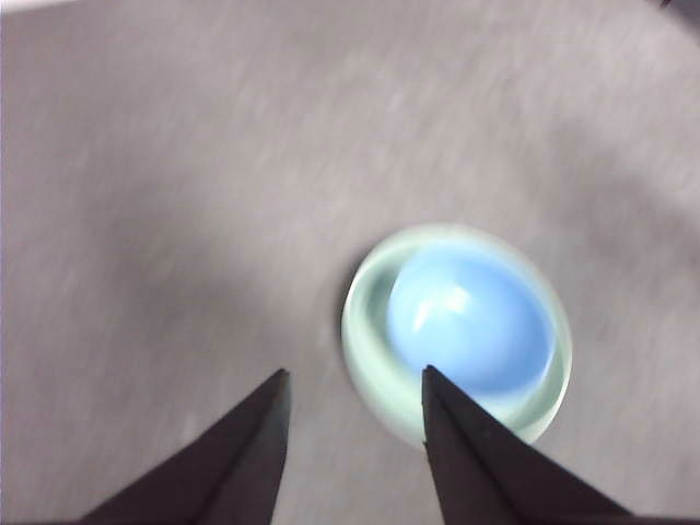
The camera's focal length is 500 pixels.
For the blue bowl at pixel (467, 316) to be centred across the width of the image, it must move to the left.
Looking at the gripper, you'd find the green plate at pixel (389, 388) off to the right in this shot.
